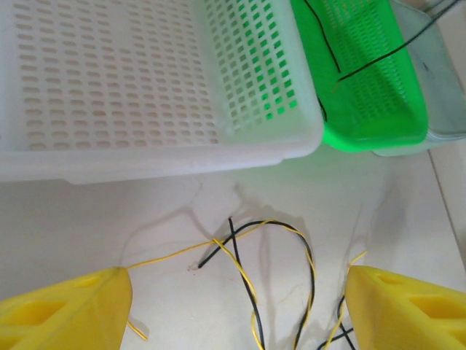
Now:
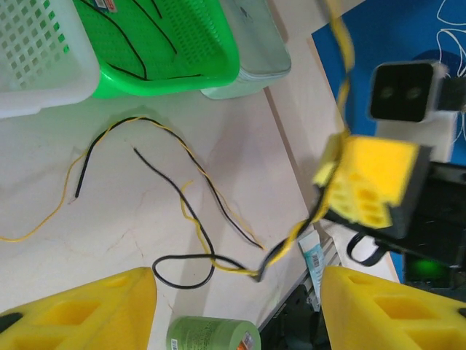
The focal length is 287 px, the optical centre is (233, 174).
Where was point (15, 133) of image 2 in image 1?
[221, 173]
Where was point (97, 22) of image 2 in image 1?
hidden
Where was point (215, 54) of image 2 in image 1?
[398, 111]
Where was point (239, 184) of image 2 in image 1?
[400, 254]
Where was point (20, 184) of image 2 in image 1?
[219, 221]
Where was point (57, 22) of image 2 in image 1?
[289, 80]
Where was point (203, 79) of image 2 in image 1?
[397, 138]
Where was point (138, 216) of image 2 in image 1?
[306, 273]
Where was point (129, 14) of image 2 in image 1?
[314, 69]
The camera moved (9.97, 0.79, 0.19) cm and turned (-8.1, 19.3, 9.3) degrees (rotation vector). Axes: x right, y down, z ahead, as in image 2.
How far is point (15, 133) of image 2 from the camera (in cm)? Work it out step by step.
Same point in image 1: (221, 173)
Lens distortion: small
Corrected for the turn = (221, 173) rotated by (8.1, -19.3, -9.3) degrees = (115, 141)
Parallax in x = 115 − 15 = 100 px
Pixels from centre = 115 − 233 = -118 px
Depth = (focal length × move right − pixels from centre × move ahead) / parallax = (287 × 9.97 − (-118) × 0.19) / 100 = (2861.39 − (-22.42)) / 100 = 2883.81 / 100 = 28.8 cm
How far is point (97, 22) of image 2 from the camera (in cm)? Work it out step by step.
Same point in image 1: hidden, so can't triangulate
Depth ≈ 38.1 cm
